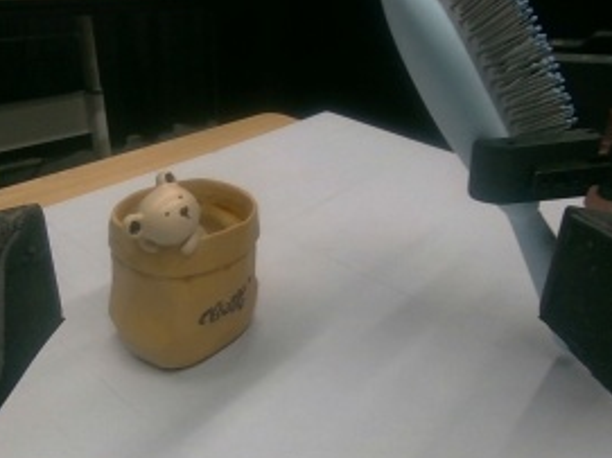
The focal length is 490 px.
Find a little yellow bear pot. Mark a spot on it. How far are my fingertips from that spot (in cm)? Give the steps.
Where the fingertips would meet: pixel (298, 232), depth ~ 10.8 cm
Little yellow bear pot: pixel (184, 274), depth ~ 23.2 cm
Ahead = object depth - fingertip depth = 23.2 - 10.8 = 12.4 cm
Right of the fingertips ~ -4.9 cm
Down from the fingertips ~ 1.4 cm
Total distance = sqrt(ahead**2 + right**2 + down**2) = sqrt(12.4**2 + (-4.9)**2 + 1.4**2) = 13.4 cm
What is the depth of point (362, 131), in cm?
60.3
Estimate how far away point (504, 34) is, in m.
0.177
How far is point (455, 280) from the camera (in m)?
0.350
